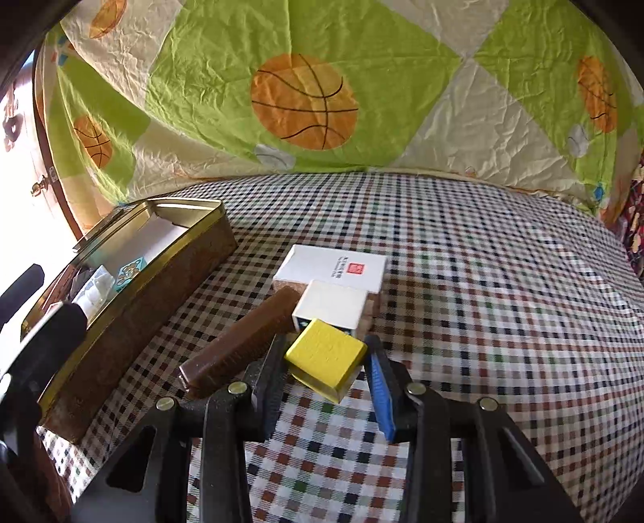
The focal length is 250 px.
compared to the yellow block at pixel (325, 358), is the small white box at pixel (338, 305) farther from or closer to the camera? farther
Looking at this image, is the yellow block at pixel (325, 358) narrow enough for a gripper whose fingers open to 0.066 m? yes
where is the brown bar at pixel (246, 338) relative to the small white box at pixel (338, 305) in camera left/right, up/down, forward/back terms? (in m) left by 0.054, down by 0.020, back by 0.005
